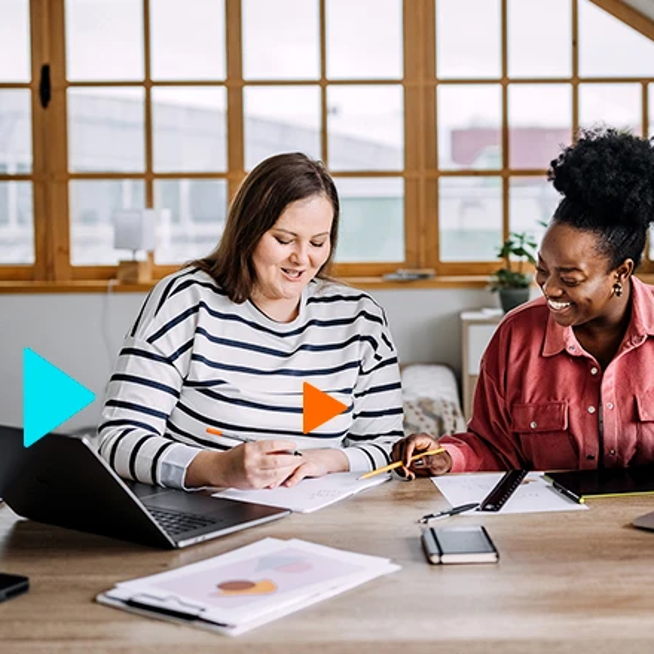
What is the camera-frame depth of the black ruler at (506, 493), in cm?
189.2
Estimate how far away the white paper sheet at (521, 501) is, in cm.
190.9
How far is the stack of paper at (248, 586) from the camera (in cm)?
142.6
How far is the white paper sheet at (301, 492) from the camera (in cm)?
191.2
